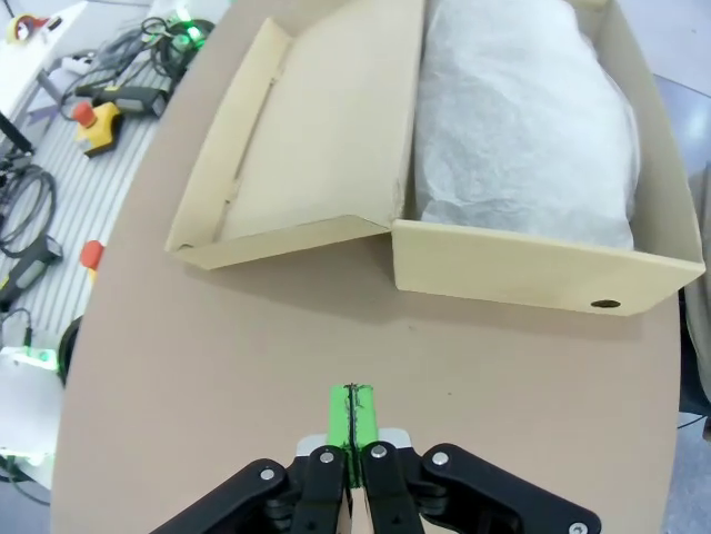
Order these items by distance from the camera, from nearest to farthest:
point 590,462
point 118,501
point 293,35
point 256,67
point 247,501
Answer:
point 247,501, point 590,462, point 118,501, point 256,67, point 293,35

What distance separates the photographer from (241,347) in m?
0.33

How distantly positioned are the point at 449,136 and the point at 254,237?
6.53 inches

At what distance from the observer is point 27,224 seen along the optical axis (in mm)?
619

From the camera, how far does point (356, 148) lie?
0.889ft

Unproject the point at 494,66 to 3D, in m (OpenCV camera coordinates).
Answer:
(0.118, -0.177, 0.293)

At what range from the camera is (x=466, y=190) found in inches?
10.97

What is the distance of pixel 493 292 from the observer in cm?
29.4

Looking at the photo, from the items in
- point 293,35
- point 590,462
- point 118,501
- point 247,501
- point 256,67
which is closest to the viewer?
point 247,501

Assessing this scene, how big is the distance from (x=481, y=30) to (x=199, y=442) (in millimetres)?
440

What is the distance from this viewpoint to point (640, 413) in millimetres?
270

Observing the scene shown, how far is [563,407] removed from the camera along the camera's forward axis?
0.28 meters

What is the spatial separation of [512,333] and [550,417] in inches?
3.02

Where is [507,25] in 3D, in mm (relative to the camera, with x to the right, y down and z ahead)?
(137, -225, 293)

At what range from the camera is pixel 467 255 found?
23.9 centimetres

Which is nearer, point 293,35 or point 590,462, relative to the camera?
point 590,462

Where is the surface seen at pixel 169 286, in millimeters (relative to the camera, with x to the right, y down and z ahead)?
(-179, 8, 365)

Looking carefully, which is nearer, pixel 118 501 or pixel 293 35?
pixel 118 501

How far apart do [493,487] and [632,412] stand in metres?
0.28

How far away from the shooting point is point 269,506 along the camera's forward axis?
91 mm

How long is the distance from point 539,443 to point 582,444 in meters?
0.04

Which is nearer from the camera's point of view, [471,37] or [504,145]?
[504,145]

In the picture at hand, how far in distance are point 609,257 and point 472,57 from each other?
0.687ft
